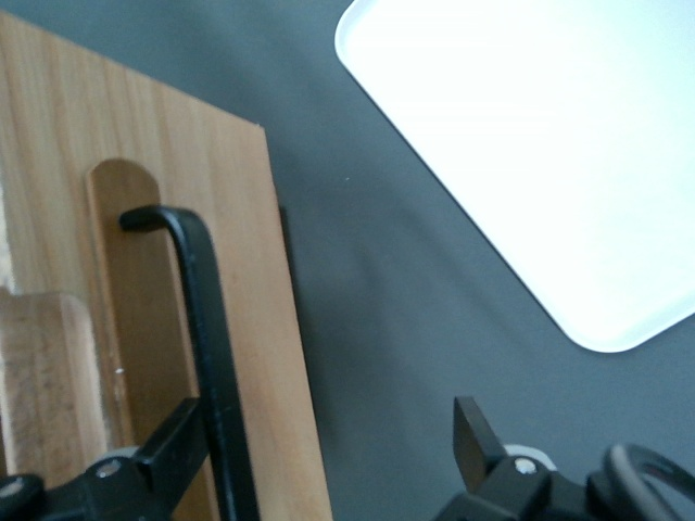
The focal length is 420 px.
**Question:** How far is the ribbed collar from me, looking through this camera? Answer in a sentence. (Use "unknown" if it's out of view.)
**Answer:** unknown

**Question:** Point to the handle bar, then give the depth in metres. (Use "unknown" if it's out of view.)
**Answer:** (205,326), 0.132 m

